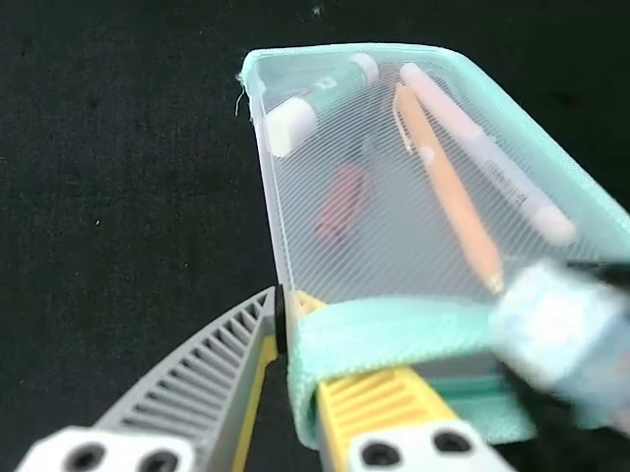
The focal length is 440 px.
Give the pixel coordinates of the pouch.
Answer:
[380, 330]

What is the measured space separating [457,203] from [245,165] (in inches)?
5.05

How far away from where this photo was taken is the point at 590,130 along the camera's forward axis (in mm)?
273

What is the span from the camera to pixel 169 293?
248mm

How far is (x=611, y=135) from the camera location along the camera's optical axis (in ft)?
0.895

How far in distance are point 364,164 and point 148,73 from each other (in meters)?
0.154

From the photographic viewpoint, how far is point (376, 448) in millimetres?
71

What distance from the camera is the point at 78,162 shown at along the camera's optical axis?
10.47 inches

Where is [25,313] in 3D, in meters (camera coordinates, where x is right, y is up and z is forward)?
(-0.160, -0.043, 0.246)

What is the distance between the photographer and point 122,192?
0.859 ft

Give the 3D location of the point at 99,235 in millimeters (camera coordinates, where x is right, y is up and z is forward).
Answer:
(-123, 0, 256)

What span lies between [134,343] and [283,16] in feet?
0.727

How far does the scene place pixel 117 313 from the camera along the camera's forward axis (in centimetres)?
24.6

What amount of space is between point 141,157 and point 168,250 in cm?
6.0

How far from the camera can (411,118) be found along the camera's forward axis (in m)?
0.233
